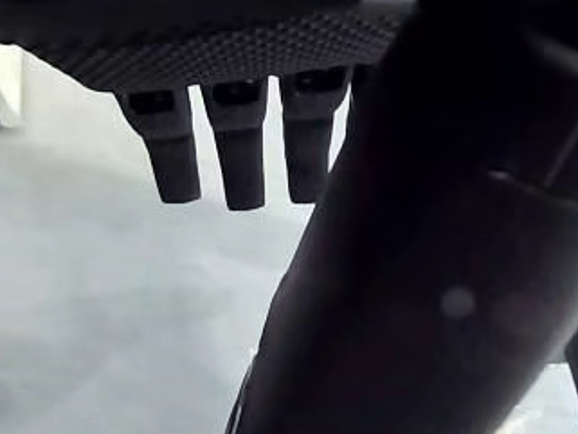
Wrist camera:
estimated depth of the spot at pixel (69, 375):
241 mm.
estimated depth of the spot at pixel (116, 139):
310 mm.
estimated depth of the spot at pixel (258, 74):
76 mm.
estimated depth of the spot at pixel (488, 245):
45 mm.
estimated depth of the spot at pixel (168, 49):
64 mm.
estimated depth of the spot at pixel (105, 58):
66 mm.
